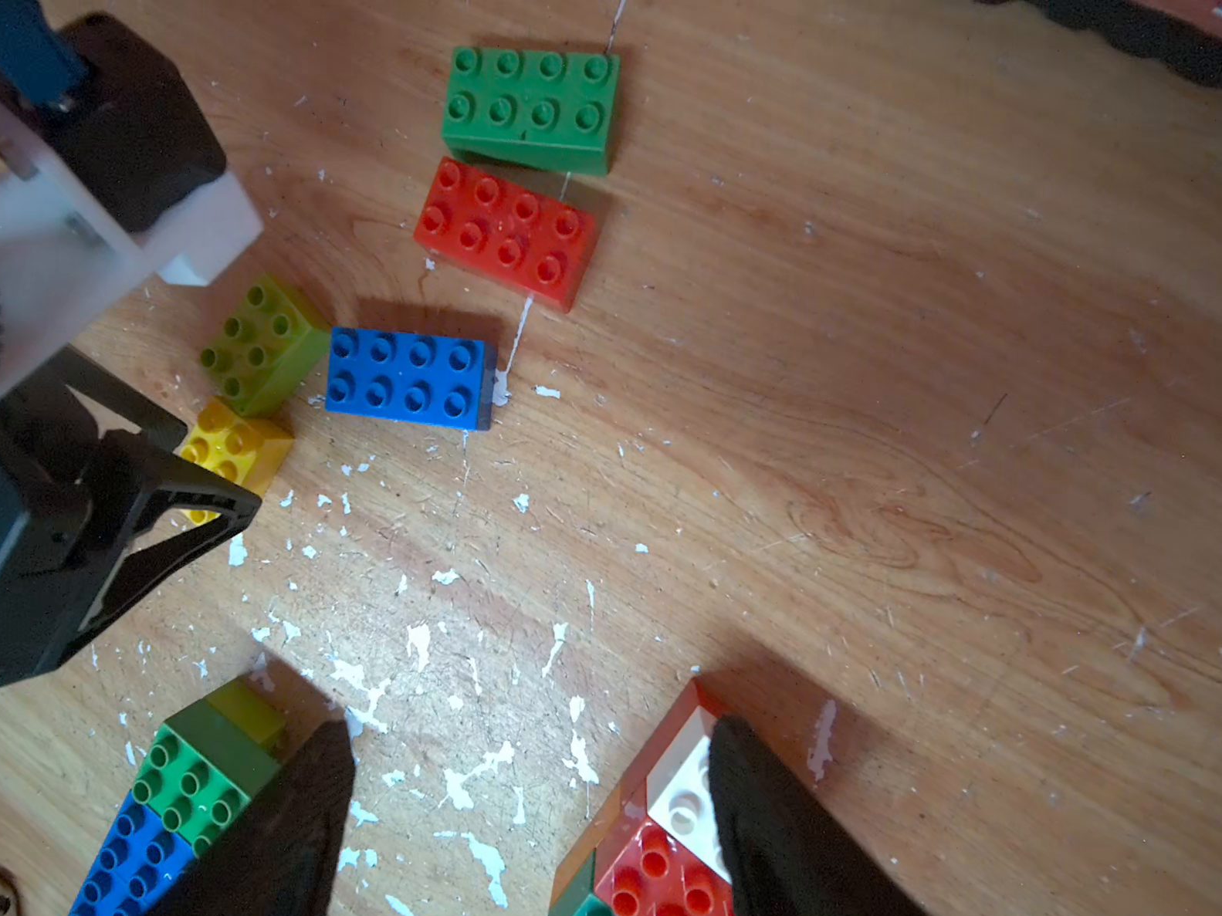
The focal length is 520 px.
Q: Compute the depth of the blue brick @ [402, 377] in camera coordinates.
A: Somewhere near 20.5 centimeters.
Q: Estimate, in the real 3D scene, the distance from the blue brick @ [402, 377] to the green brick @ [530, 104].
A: That's roughly 10.6 centimeters.
